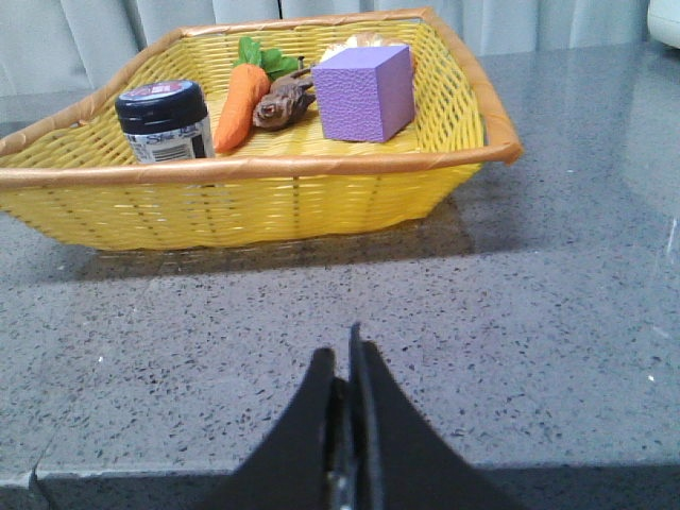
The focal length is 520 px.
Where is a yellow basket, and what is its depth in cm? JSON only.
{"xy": [74, 183], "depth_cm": 25.1}
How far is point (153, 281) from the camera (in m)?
0.29
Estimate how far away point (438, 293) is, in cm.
25.5
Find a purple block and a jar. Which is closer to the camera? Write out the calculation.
Purple block: at (362, 84), depth ≈ 39.9 cm
Jar: at (164, 119), depth ≈ 28.4 cm
Depths: 28.4 < 39.9
Closer: jar
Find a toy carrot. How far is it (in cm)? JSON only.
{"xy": [256, 66], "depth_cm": 51.2}
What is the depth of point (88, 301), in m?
0.28
